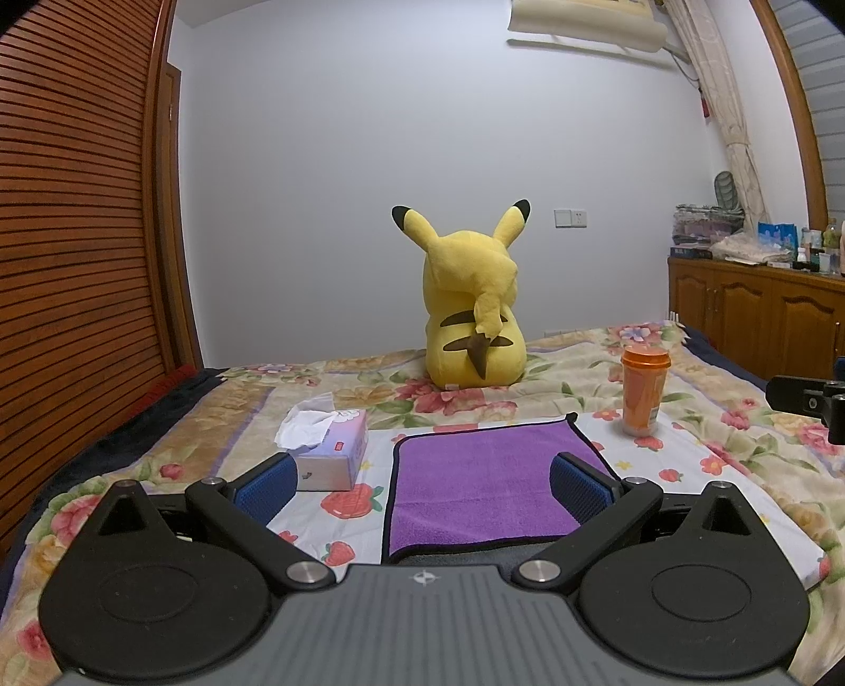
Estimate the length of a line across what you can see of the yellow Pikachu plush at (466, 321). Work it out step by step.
Physical span ≈ 35.8 cm
Endpoints: (462, 230), (470, 387)
Span in pixels = √((470 − 462)² + (387 − 230)²) = 157 px
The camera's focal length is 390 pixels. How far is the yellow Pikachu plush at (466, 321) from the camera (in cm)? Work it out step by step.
Distance from the camera = focal length × physical span / span in pixels = 390 × 35.8 / 157 = 88.9 cm
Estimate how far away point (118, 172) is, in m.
0.62
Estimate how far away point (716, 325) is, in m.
1.48
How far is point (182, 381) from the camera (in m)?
0.88
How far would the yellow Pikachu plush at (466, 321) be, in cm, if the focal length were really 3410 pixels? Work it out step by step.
Distance from the camera = focal length × physical span / span in pixels = 3410 × 35.8 / 157 = 777.6 cm
